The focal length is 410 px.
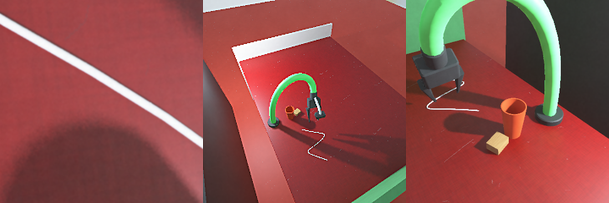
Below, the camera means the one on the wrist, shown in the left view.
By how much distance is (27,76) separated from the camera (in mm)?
180

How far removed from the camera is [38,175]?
182 mm

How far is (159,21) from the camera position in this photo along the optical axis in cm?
19.2

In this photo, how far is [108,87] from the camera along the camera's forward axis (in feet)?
0.62

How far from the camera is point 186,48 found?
0.20 metres

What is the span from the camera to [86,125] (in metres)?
0.19

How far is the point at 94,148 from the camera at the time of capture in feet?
0.61

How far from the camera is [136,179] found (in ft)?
0.63

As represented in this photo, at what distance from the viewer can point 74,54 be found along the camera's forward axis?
184 millimetres
